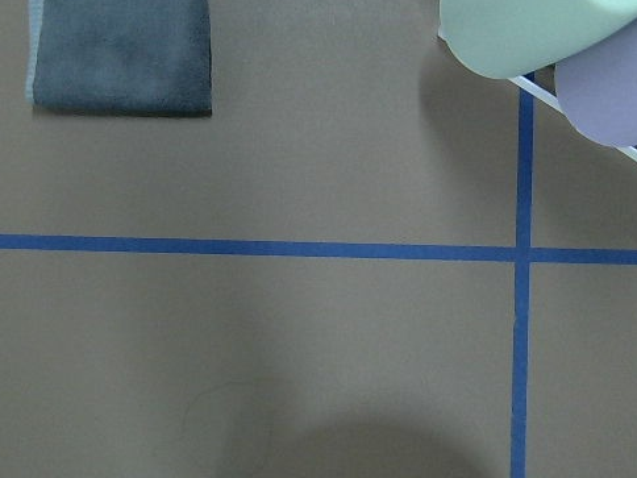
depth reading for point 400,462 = 0.424 m
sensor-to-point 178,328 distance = 0.420 m
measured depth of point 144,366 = 0.420 m
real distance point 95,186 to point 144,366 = 0.130 m
